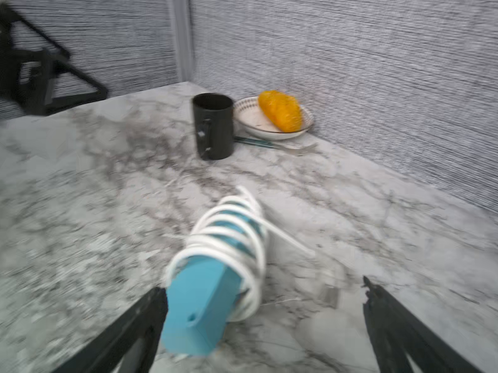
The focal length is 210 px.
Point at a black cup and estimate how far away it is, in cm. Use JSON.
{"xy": [207, 115], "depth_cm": 37.4}
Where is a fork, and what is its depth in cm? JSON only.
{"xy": [261, 143], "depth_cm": 50.3}
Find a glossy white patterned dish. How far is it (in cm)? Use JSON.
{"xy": [249, 115], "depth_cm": 57.0}
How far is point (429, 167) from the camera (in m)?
0.42
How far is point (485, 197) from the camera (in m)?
0.38
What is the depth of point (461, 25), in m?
0.33
